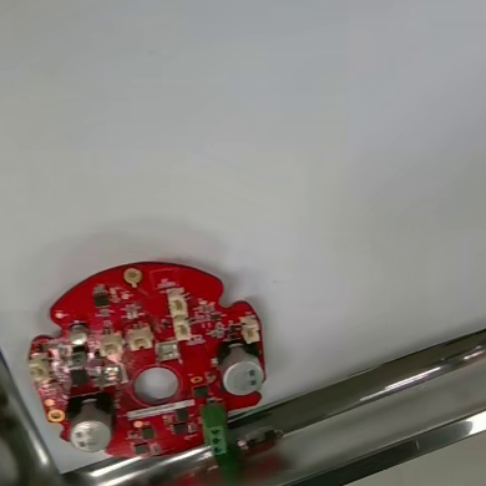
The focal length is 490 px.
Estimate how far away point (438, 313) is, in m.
0.222
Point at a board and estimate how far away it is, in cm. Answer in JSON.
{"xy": [150, 366], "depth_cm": 19.6}
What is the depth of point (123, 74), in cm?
17.4
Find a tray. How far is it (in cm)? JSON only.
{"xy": [359, 393], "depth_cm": 22.3}
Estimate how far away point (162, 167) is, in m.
0.185
